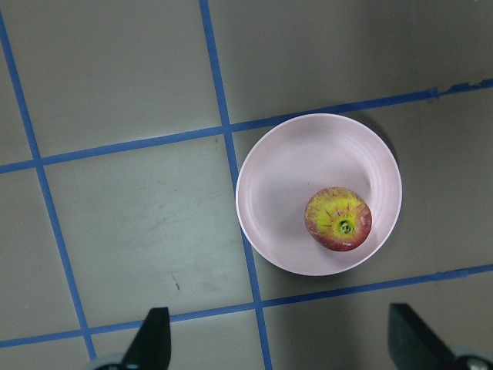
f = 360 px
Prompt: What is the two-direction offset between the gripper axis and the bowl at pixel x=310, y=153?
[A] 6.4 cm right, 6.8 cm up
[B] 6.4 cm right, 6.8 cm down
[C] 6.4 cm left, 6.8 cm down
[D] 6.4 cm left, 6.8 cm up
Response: A

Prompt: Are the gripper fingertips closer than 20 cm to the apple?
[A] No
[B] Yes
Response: A

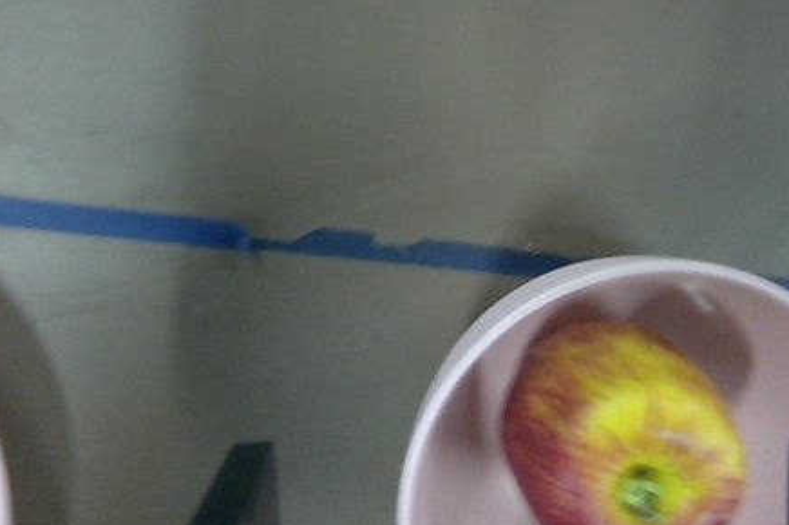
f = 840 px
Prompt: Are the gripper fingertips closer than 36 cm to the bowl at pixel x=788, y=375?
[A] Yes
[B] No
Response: A

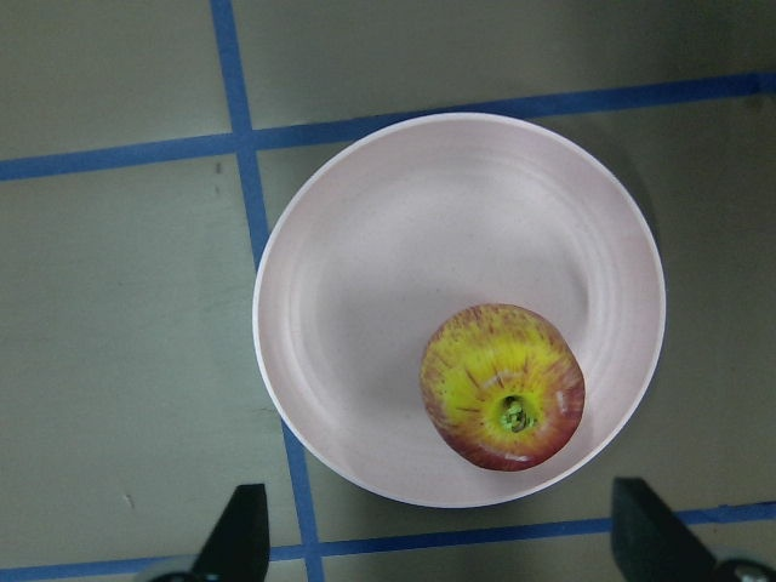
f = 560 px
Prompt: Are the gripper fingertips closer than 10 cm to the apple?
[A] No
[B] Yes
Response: B

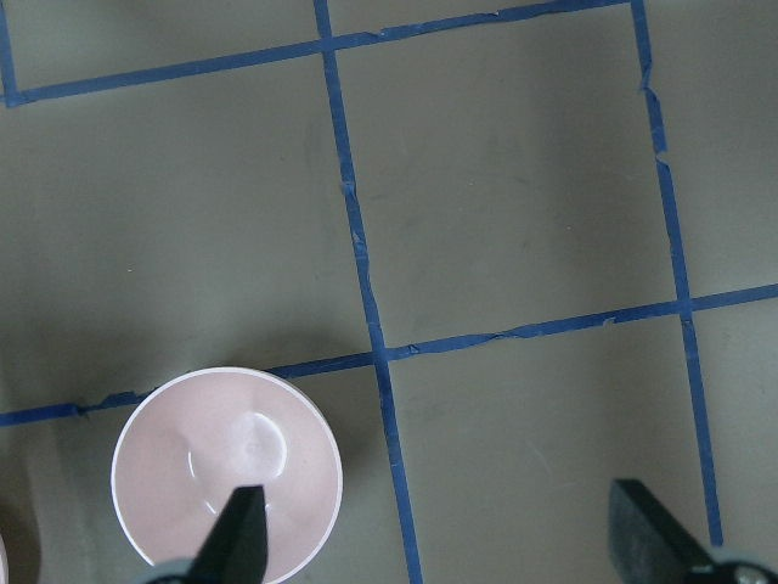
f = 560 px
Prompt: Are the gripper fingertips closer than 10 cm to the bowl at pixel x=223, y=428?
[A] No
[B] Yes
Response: A

